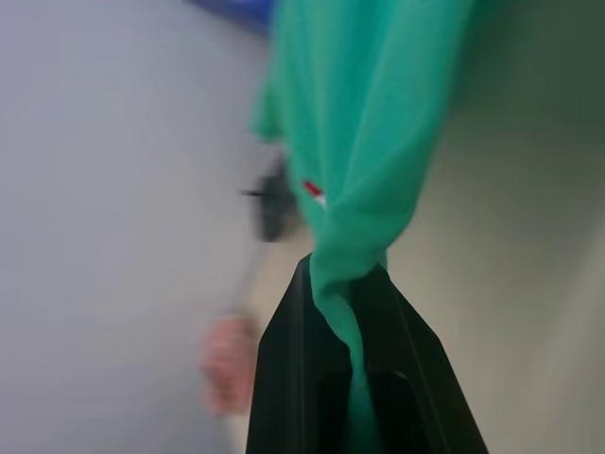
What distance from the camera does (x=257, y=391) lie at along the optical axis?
0.192 ft

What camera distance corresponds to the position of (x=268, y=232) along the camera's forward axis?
0.470m

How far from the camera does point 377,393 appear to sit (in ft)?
0.197

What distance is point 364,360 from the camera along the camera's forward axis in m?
0.061

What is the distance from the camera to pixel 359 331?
0.063 m

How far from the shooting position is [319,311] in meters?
0.065

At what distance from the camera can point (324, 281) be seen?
0.068 metres

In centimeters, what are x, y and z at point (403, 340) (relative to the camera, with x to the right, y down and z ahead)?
(1.7, 1.9, 6.2)

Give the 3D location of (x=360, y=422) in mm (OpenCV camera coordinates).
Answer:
(10, 31, 60)

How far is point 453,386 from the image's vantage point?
5.9cm

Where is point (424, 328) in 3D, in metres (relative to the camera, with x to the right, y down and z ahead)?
(0.022, 0.018, 0.065)

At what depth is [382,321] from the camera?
0.213 feet

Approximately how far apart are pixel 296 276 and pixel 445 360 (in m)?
0.029
